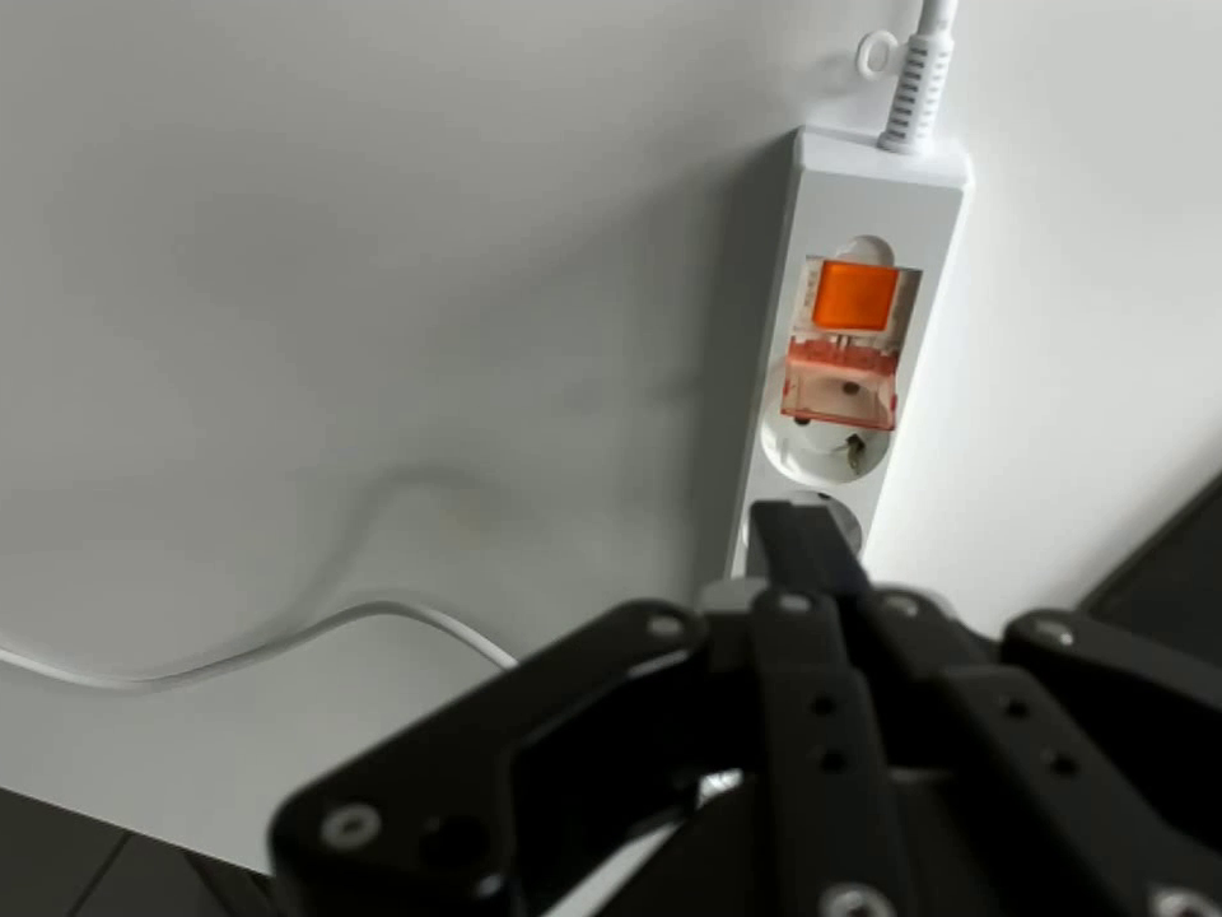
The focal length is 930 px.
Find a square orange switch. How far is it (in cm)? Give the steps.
Position in the image: (857, 284)
Edges: (817, 293), (893, 302)
Size in pixels = sqrt((893 - 817)^2 + (302 - 293)^2) = 77 px
True size: about 2.2 cm
Depth = focal length * true size / size in pixels = 930 * 2.2 / 77 = 26.6 cm
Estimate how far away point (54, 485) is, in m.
0.436
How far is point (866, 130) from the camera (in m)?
0.283
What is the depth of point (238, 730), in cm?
52.1
